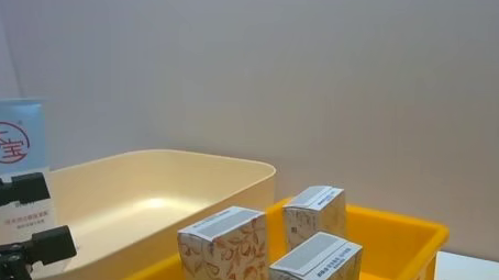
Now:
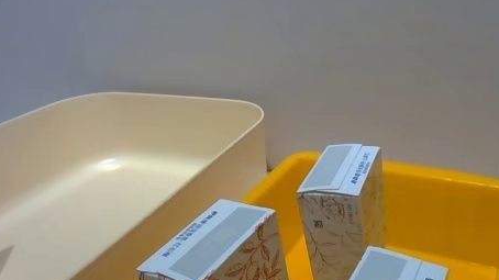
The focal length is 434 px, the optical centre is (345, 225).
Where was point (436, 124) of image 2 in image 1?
[401, 188]
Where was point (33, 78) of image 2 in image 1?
[113, 136]
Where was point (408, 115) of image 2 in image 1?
[380, 181]
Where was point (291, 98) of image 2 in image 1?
[298, 163]
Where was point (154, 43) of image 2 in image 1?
[205, 117]
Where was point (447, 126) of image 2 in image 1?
[408, 190]
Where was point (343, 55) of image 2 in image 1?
[336, 135]
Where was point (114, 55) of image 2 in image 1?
[176, 124]
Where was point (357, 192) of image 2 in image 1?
[319, 209]
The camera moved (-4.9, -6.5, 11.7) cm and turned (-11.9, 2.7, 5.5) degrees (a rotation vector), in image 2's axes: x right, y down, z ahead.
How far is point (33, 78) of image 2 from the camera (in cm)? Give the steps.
Same point in image 1: (113, 136)
Lens distortion: small
With the camera's turn undone = (113, 136) rotated by (11.9, -2.7, -5.5) degrees = (57, 59)
Disparity in x = 57 − 33 = 24 px
Pixels from centre = 57 − 345 = -288 px
Depth = (focal length × move right − pixels from centre × move ahead) ÷ disparity = (434 × (-4.9) − (-288) × 11.7) ÷ 24 = (-2126.6 − (-3369.6)) ÷ 24 = 1243 ÷ 24 = 51.8 cm
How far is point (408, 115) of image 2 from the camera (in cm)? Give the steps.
Same point in image 1: (380, 181)
Lens distortion: small
With the camera's turn undone = (380, 181) rotated by (11.9, -2.7, -5.5) degrees = (352, 85)
Disparity in x = 352 − 408 = -56 px
Pixels from centre = 352 − 345 = 7 px
Depth = (focal length × move right − pixels from centre × move ahead) ÷ disparity = (434 × (-4.9) − 7 × 11.7) ÷ (-56) = (-2126.6 − 81.9) ÷ (-56) = -2208.5 ÷ (-56) = 39.4 cm
